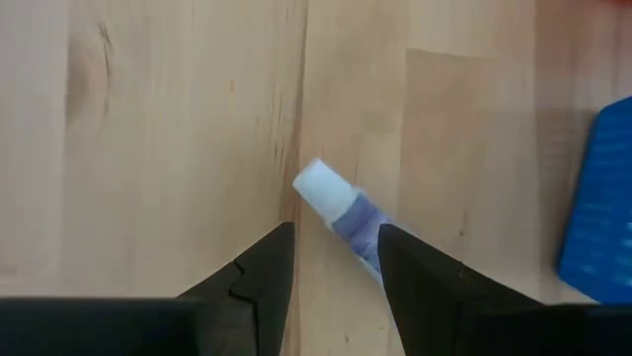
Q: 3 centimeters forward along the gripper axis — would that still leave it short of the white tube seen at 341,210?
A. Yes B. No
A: B
